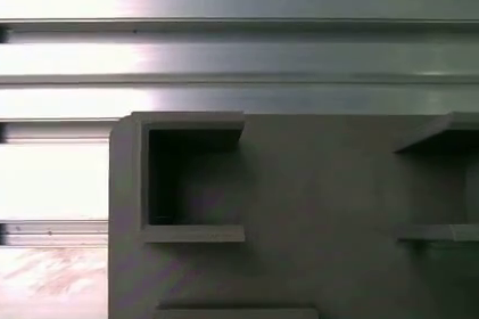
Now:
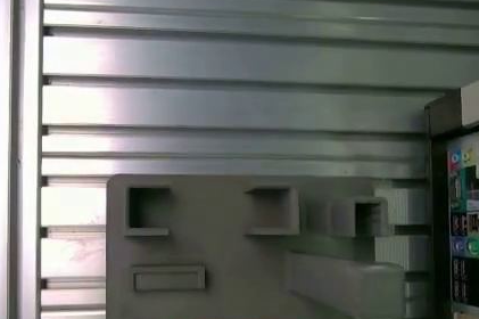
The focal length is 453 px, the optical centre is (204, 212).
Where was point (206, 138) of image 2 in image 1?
[308, 44]
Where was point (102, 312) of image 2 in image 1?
out of view
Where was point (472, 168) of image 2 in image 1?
out of view
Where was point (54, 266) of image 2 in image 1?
[7, 299]
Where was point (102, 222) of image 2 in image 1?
[103, 214]
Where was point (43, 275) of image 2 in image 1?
out of view
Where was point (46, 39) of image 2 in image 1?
out of view
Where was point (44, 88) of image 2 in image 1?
out of view
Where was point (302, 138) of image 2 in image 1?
out of view
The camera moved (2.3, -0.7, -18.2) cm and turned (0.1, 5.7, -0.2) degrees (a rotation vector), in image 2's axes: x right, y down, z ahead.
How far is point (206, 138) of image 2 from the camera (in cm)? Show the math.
Match in image 1: (308, 44)
Lens distortion: small
With the camera's turn undone = (308, 44) rotated by (-0.1, -5.7, 0.2) degrees = (262, 48)
Parallax in y = 48 − 138 = -90 px
Pixels from centre = 48 − 212 = -164 px
Depth = (focal length × move down − pixels from centre × move ahead) ÷ parallax = (453 × (-0.7) − (-164) × (-18.2)) ÷ (-90) = (-317.1 − 2984.8) ÷ (-90) = -3301.9 ÷ (-90) = 36.7 cm
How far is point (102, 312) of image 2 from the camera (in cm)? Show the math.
Match in image 1: out of view, so can't triangulate
Depth ≈ 35.2 cm
